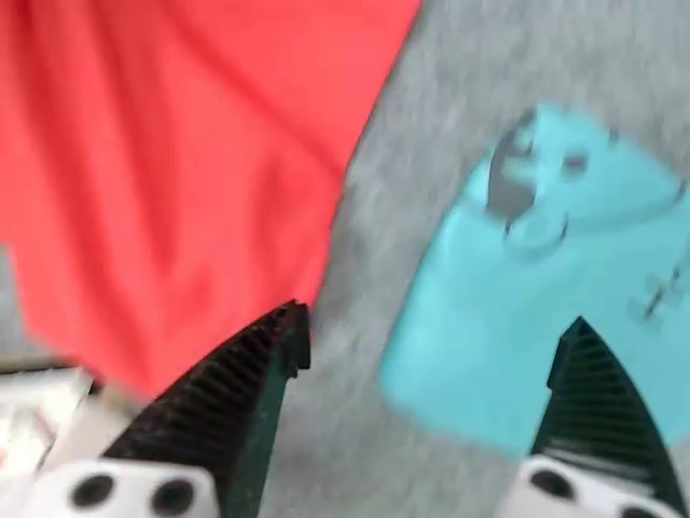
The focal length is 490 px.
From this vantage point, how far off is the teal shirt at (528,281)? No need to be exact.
0.22 m
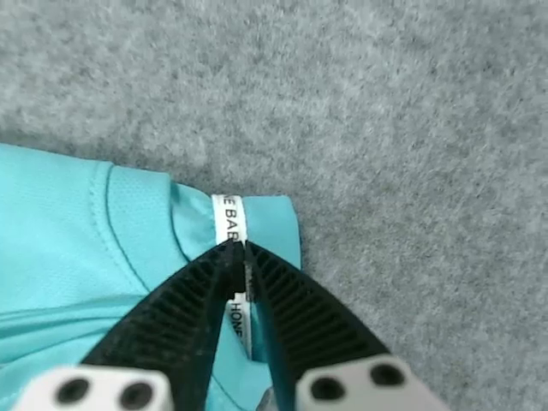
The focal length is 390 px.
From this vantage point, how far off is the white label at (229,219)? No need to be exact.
0.13 m
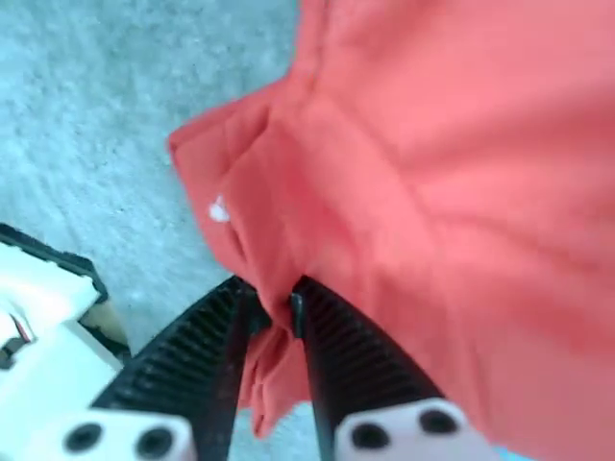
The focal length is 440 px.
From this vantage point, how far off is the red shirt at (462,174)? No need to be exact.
0.12 m
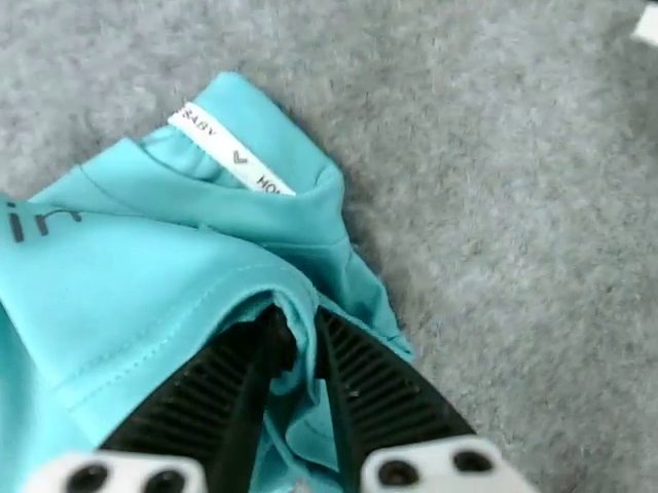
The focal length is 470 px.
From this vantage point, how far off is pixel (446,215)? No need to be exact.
0.19 m
